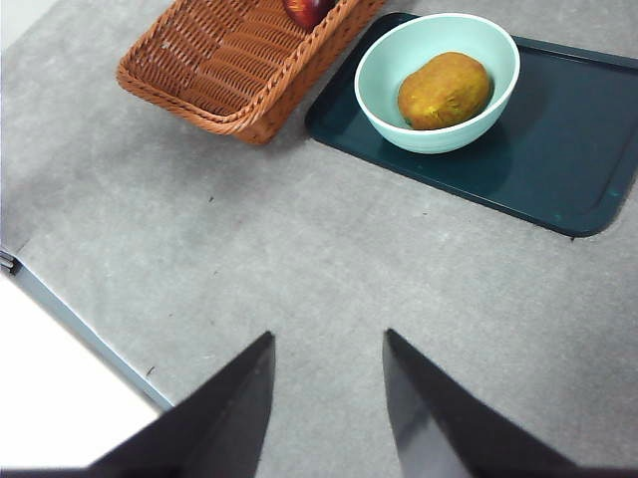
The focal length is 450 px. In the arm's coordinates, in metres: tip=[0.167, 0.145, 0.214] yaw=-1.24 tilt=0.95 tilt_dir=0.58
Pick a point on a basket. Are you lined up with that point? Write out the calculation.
Basket: pixel (229, 65)
Where the gripper would land, going straight down: (425, 438)
Gap right in the image ≈ -0.167 m
Gap up in the image ≈ 0.375 m
Image right, in the arm's axes = (cos(yaw), sin(yaw)) = (cos(-1.24), sin(-1.24)) = (0.325, -0.946)
Image up, in the arm's axes = (-sin(yaw), cos(yaw)) = (0.946, 0.325)
Move = gap right · image right + gap up · image up = -0.167 · (0.325, -0.946) + 0.375 · (0.946, 0.325) = (0.300, 0.280) m
New position = tip + move = (0.167, 0.145) + (0.300, 0.280) = (0.467, 0.425) m
Length of the move = √(0.300² + 0.280²) = 0.410 m
Lined up (within 0.02 m)? 0.410 ≥ 0.02, so no
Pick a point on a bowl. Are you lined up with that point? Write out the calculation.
Bowl: pixel (426, 37)
Where the gripper would land, going straight down: (425, 438)
Gap right in the image ≈ 0.040 m
Gap up in the image ≈ 0.300 m
Image right, in the arm's axes = (cos(yaw), sin(yaw)) = (cos(-1.24), sin(-1.24)) = (0.325, -0.946)
Image up, in the arm's axes = (-sin(yaw), cos(yaw)) = (0.946, 0.325)
Move = gap right · image right + gap up · image up = 0.040 · (0.325, -0.946) + 0.300 · (0.946, 0.325) = (0.297, 0.060) m
New position = tip + move = (0.167, 0.145) + (0.297, 0.060) = (0.464, 0.205) m
Length of the move = √(0.297² + 0.060²) = 0.303 m
Lined up (within 0.02 m)? 0.303 ≥ 0.02, so no
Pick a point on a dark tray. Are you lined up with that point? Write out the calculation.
Dark tray: pixel (554, 163)
Where the gripper would land, going straight down: (425, 438)
Gap right in the image ≈ 0.117 m
Gap up in the image ≈ 0.186 m
Image right, in the arm's axes = (cos(yaw), sin(yaw)) = (cos(-1.24), sin(-1.24)) = (0.325, -0.946)
Image up, in the arm's axes = (-sin(yaw), cos(yaw)) = (0.946, 0.325)
Move = gap right · image right + gap up · image up = 0.117 · (0.325, -0.946) + 0.186 · (0.946, 0.325) = (0.214, -0.050) m
New position = tip + move = (0.167, 0.145) + (0.214, -0.050) = (0.381, 0.095) m
Length of the move = √(0.214² + (-0.050)²) = 0.220 m
Lined up (within 0.02 m)? 0.220 ≥ 0.02, so no
